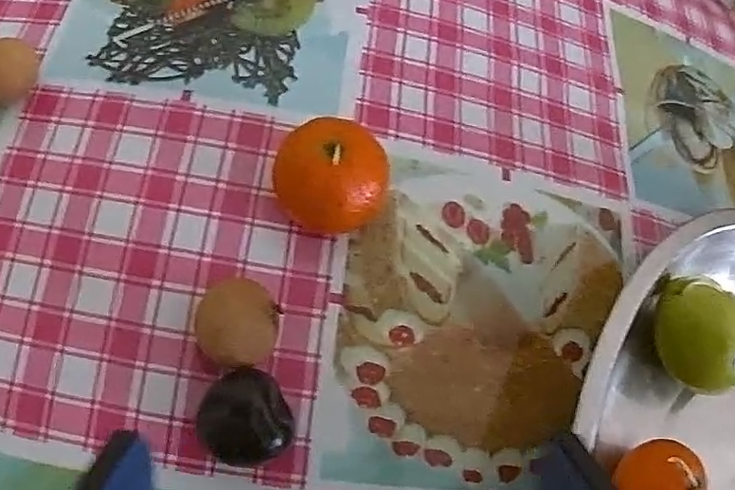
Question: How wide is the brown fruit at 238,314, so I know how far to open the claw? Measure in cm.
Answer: 2.5cm.

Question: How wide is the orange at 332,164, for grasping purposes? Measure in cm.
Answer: 3.6cm.

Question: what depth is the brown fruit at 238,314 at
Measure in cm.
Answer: 16.3cm.

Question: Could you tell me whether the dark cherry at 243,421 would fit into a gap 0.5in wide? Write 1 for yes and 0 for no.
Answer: 0

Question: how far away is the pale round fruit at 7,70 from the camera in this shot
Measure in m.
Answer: 0.173m.

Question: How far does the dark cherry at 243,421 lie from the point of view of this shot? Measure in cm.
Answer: 15.5cm.

